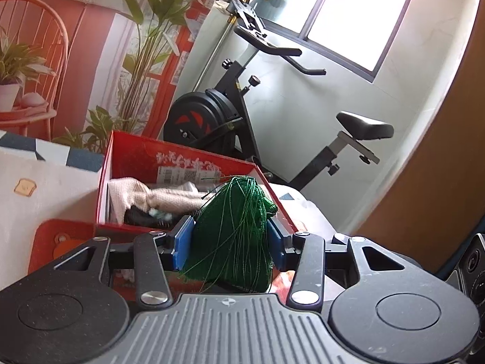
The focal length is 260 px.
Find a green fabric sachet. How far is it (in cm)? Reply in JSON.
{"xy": [234, 228], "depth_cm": 13.9}
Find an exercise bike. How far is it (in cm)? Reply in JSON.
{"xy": [234, 122], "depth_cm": 118.9}
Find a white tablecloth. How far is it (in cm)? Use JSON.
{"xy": [11, 204], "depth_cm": 31.3}
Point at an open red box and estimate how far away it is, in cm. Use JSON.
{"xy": [179, 163], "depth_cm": 49.4}
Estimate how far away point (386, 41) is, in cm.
111.2
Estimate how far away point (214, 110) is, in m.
1.264
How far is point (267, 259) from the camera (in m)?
0.135
